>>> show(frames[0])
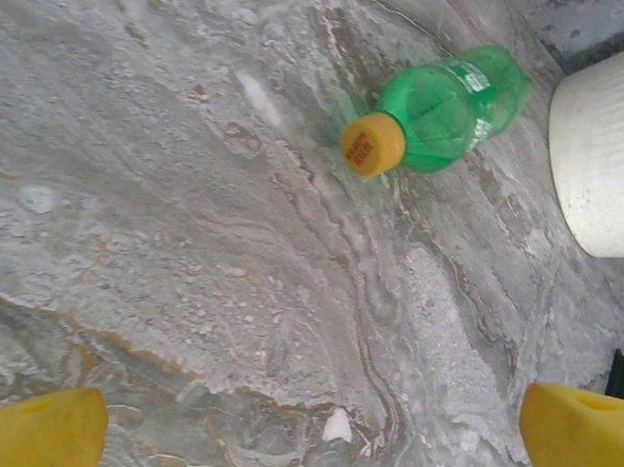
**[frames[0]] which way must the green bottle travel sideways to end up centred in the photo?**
Left

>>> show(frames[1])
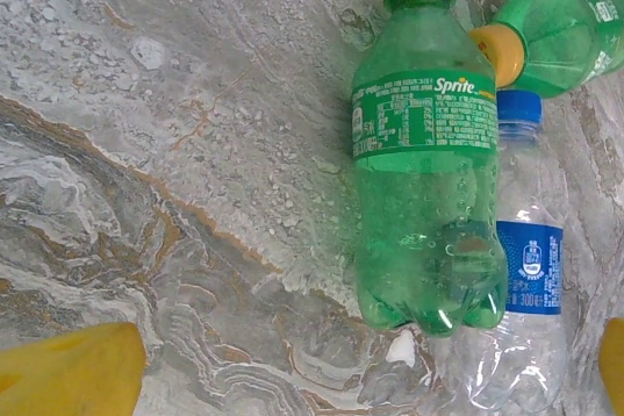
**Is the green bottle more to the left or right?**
Right

